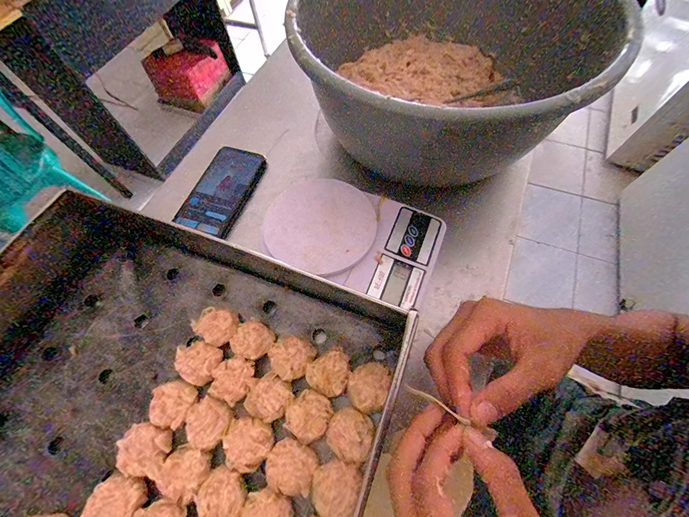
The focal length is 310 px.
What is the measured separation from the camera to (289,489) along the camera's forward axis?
25.9 centimetres

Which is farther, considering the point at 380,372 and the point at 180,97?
the point at 180,97

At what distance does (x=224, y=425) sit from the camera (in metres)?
0.285

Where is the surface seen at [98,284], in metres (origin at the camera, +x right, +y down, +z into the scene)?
(-0.290, 0.031, 0.363)

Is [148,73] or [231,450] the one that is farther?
[148,73]

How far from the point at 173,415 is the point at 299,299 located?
16.2 centimetres

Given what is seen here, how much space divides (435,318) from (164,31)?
1.855 metres

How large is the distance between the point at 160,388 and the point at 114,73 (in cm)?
185.6

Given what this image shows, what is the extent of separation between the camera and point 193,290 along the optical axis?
37.0cm

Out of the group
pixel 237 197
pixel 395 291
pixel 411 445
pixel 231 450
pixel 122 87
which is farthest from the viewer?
pixel 122 87

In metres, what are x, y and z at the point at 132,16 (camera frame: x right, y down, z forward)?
(-0.965, -1.097, 1.397)

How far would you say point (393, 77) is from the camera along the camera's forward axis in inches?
17.38

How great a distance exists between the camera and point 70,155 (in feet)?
3.934

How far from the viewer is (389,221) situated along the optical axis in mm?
384

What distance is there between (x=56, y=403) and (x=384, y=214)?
407 mm

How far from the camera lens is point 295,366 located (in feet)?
1.004

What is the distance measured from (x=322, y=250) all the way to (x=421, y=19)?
16.81 inches

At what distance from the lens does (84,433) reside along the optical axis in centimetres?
30.9

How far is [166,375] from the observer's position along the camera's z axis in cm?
33.5

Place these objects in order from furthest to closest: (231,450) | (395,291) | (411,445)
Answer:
(395,291) → (231,450) → (411,445)

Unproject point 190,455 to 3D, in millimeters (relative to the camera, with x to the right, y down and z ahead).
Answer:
(-139, 177, 277)

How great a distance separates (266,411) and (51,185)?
1260 millimetres
